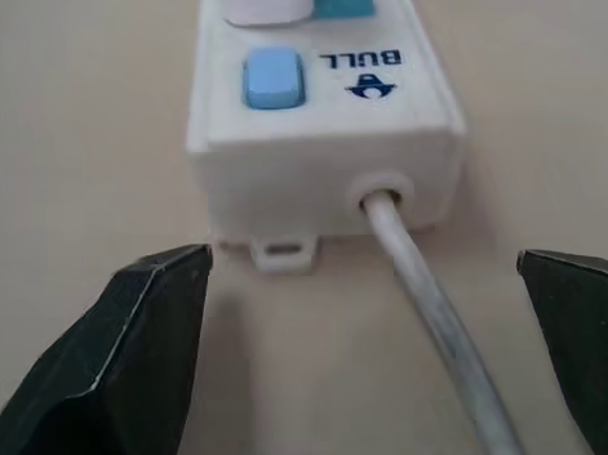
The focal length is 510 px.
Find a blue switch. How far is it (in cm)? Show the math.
Location: (273, 71)
Edges: (243, 77), (302, 77)
Span in pixels = 302 − 243 = 59 px
Actual span ≈ 1.2 cm
Distance from the camera = focal length × actual span ÷ span in pixels = 510 × 1.2 ÷ 59 = 10.4 cm
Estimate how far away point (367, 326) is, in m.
0.11
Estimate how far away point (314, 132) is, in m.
0.10
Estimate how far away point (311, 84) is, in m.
0.10
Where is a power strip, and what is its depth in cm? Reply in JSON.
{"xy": [355, 117], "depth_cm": 9.8}
